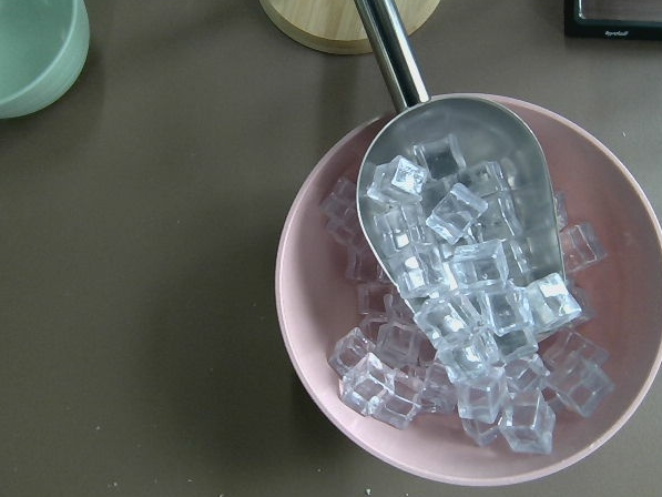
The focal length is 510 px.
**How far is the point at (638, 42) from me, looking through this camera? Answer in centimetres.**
37.3

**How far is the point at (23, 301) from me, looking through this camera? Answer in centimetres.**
37.4

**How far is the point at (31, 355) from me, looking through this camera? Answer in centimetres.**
36.7

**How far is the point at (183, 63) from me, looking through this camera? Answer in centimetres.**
39.6

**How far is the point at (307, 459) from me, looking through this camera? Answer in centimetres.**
34.2

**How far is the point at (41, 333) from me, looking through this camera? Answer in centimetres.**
36.9

